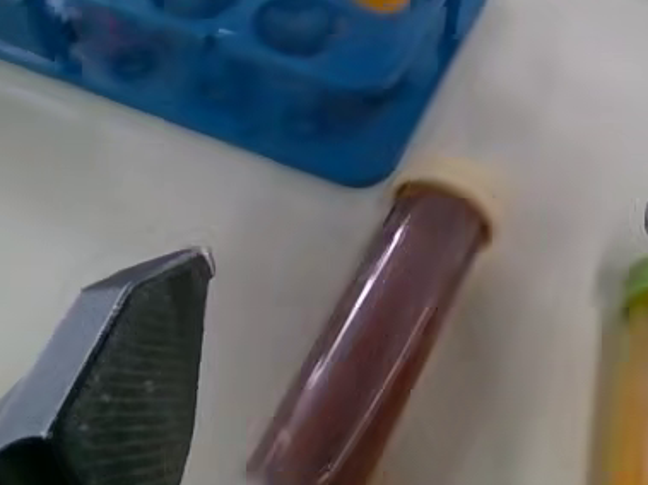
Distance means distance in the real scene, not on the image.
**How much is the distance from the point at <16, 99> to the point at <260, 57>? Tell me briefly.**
Somewhere around 3.8 inches.

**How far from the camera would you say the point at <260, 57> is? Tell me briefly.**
Looks like 7.6 inches.

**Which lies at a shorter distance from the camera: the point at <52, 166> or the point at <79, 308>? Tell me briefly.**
Should be the point at <79, 308>.

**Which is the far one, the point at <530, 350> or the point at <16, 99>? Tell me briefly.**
The point at <16, 99> is the more distant one.

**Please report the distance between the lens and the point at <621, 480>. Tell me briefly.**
I'd say 6.4 inches.

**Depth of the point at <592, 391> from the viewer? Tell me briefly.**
Its depth is about 7.1 inches.

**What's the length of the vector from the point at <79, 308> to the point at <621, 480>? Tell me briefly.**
I'd say 5.6 inches.

